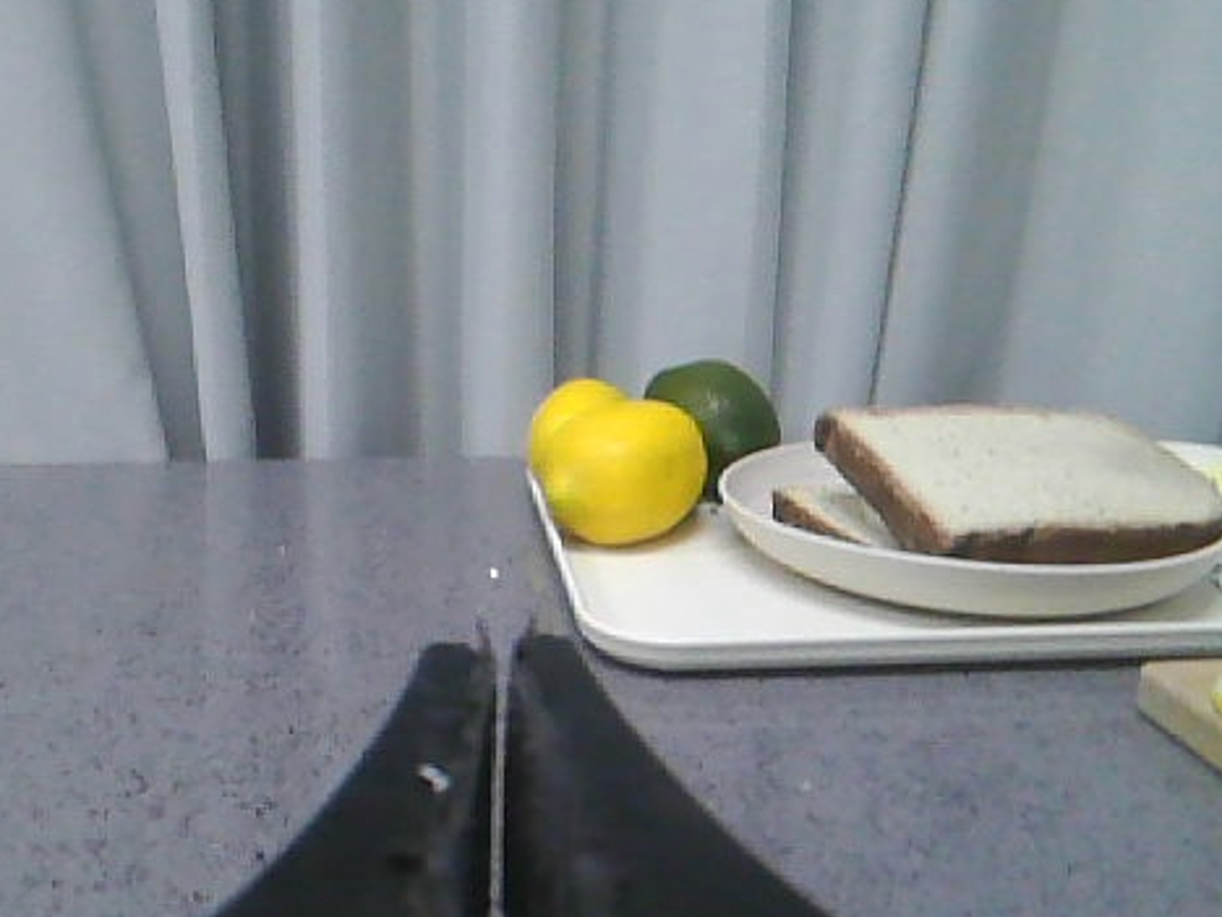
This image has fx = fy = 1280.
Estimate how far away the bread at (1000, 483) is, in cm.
48.0
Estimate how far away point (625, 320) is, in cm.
75.9
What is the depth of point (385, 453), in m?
0.780
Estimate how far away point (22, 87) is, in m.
0.684
